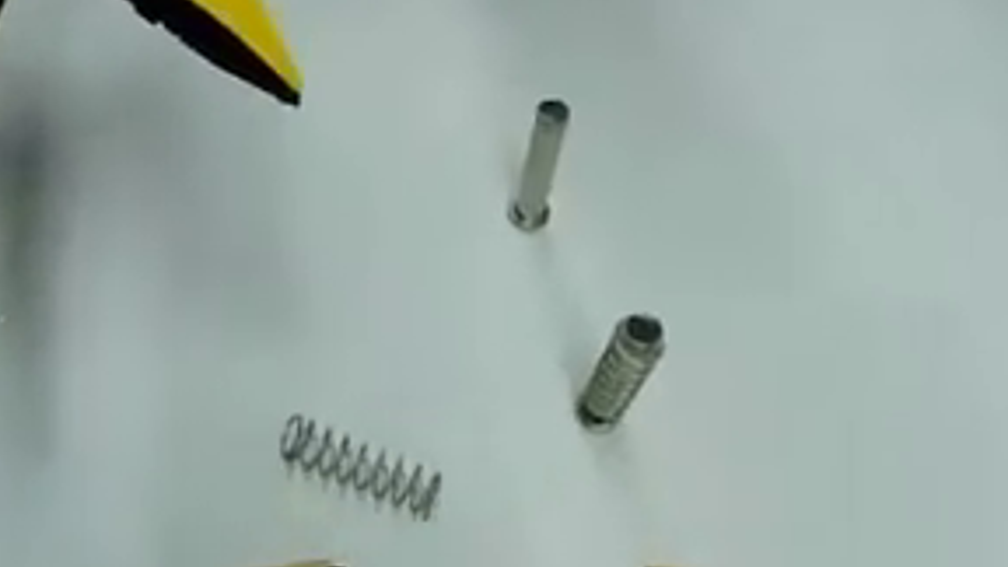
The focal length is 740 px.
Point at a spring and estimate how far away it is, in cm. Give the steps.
Pixel: (316, 449)
Endpoints: (281, 434), (435, 500)
Apparent span = sqrt((435 - 281)^2 + (500 - 434)^2) = 168 px
Actual span: about 5.5 cm
Distance from the camera = focal length * actual span / apparent span = 740 * 5.5 / 168 = 24.2 cm
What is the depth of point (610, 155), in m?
0.326
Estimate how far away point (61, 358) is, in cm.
24.3
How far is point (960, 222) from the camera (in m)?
0.329
